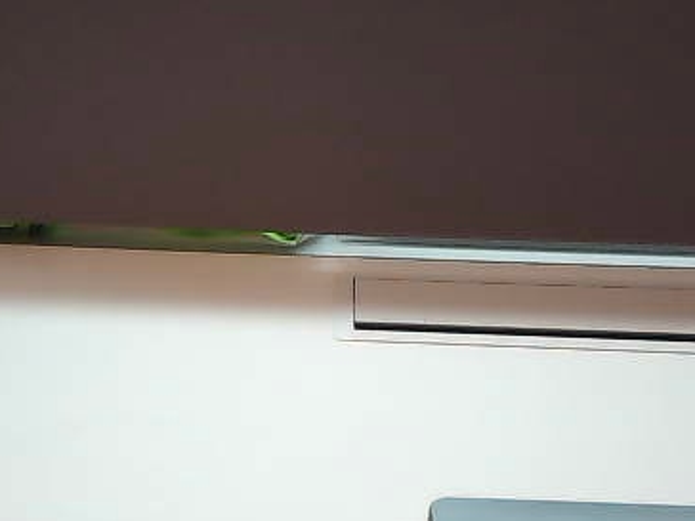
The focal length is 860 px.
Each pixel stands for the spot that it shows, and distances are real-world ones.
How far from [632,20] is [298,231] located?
278 mm

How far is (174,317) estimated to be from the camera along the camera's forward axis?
22.66 inches

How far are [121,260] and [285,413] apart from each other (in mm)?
263

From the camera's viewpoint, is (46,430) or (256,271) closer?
(46,430)

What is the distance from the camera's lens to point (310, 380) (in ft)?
1.641

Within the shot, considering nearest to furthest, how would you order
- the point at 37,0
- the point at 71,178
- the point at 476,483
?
the point at 476,483 < the point at 37,0 < the point at 71,178

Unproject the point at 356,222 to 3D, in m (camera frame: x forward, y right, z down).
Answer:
(0.677, 0.007, -0.029)

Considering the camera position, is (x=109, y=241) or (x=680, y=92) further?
(x=109, y=241)

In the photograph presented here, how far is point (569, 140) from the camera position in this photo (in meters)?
0.650

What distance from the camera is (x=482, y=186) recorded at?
665 mm

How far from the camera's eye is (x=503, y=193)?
0.667 m

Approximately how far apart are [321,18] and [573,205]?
0.234 metres

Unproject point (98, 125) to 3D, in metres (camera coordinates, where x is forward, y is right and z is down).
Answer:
(0.648, -0.184, -0.100)

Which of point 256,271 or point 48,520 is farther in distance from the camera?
point 256,271

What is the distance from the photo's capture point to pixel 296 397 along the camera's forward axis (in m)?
0.482

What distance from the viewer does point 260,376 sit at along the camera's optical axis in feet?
1.649

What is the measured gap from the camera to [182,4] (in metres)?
0.612

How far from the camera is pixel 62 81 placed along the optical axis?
0.634 meters

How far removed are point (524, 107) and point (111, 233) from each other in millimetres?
334

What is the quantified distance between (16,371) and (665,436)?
365mm

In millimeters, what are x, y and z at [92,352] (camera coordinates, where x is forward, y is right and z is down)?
(522, -156, 56)

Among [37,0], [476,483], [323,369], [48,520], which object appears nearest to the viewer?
[48,520]

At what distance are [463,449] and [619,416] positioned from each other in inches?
3.85
